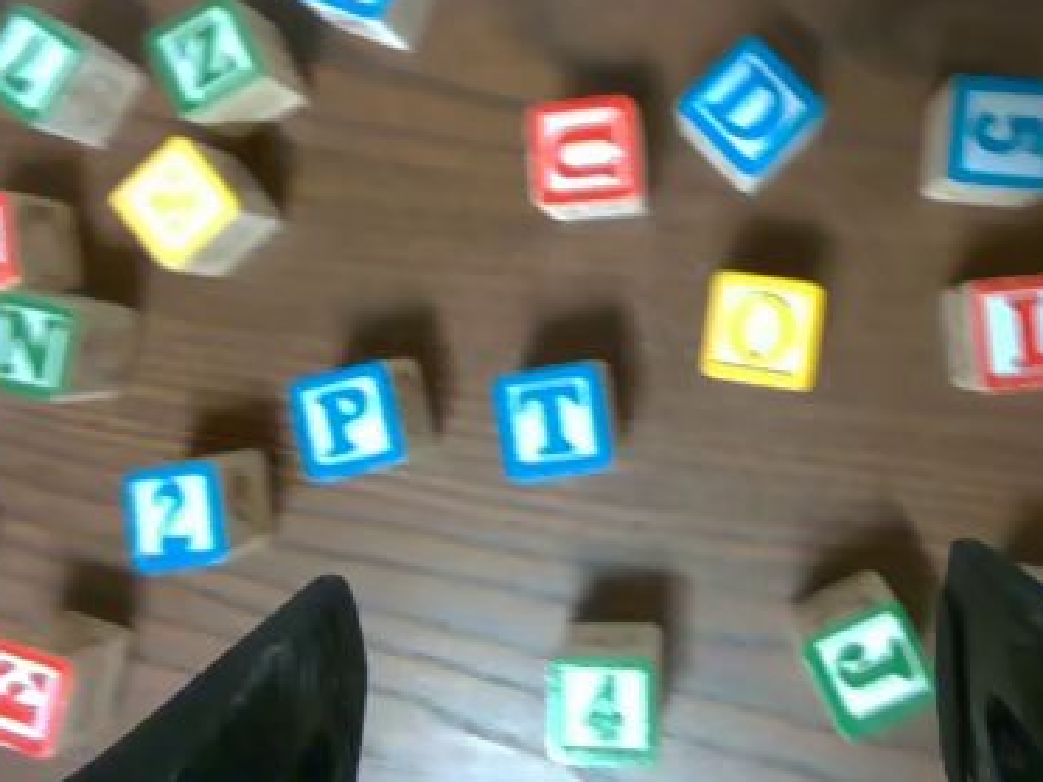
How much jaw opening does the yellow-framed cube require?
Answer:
32 millimeters.
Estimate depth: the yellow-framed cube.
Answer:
253 millimeters.
